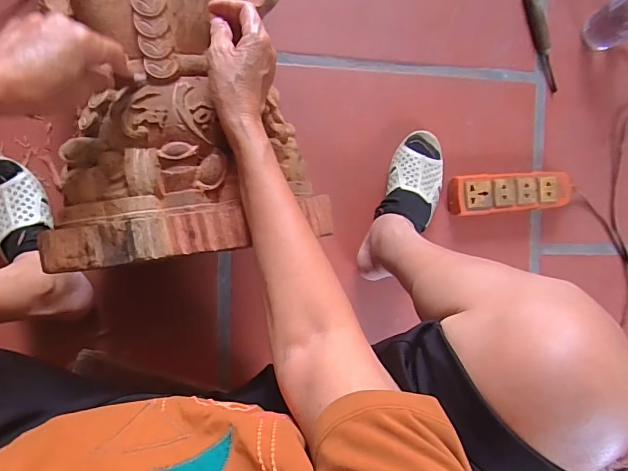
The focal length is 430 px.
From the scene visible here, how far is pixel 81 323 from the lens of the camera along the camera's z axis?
0.591 m

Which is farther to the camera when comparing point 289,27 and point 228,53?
point 289,27

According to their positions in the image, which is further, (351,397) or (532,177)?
(532,177)

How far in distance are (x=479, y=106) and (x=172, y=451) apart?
2.258ft

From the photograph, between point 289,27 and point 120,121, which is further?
point 289,27

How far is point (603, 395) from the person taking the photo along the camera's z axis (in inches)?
8.75

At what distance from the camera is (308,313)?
0.341 metres

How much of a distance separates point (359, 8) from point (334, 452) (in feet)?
2.223

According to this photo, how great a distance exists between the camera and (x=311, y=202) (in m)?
0.454

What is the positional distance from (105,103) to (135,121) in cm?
4.3

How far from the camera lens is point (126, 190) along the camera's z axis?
16.94 inches

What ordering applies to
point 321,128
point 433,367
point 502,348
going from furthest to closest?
point 321,128 → point 433,367 → point 502,348

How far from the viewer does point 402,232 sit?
22.55 inches

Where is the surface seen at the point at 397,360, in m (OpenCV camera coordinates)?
(0.059, 0.090, 0.302)

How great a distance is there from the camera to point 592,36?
74.2 centimetres

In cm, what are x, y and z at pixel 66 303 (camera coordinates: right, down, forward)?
(-32.2, 8.9, 54.3)

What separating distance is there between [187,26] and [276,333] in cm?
33.6

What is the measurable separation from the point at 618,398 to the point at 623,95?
74.5 centimetres

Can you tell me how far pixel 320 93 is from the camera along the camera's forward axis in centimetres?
67.8

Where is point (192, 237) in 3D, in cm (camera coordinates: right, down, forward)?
(-12.3, 0.2, 42.7)

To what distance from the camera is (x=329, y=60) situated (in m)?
0.695

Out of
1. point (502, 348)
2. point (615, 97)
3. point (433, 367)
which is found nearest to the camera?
point (502, 348)

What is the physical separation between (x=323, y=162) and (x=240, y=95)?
0.305 metres
